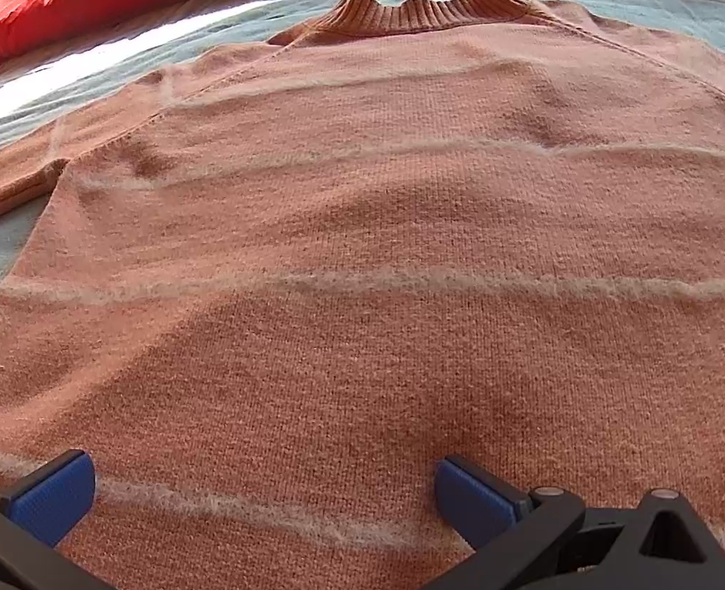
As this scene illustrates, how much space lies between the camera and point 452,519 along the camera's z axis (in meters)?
0.12

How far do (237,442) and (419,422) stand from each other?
5.7 centimetres

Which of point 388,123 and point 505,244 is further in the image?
point 388,123

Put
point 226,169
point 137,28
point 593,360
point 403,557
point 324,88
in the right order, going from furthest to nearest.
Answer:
point 137,28
point 324,88
point 226,169
point 593,360
point 403,557

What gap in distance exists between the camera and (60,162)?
1.019ft

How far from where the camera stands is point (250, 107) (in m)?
0.32

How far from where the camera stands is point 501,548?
72mm

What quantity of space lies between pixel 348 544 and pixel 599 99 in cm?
26.3

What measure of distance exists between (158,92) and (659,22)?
45.3 cm

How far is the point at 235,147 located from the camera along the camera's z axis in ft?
0.94

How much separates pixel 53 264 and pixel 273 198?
124 millimetres

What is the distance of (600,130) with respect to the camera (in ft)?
0.81

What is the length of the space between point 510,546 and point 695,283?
0.519ft

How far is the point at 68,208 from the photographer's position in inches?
10.90

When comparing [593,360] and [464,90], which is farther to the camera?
[464,90]

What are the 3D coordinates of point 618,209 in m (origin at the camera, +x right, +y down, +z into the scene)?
(0.111, -0.037, 0.208)

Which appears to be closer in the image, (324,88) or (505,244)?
(505,244)

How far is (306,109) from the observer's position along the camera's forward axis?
299 millimetres

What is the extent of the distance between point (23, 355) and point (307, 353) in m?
0.14

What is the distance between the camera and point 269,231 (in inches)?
8.87

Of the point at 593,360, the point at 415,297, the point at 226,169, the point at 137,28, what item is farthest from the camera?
the point at 137,28

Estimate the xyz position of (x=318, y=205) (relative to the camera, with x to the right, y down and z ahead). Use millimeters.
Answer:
(-19, -39, 229)

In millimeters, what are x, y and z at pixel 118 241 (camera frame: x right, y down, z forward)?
(-126, -29, 255)
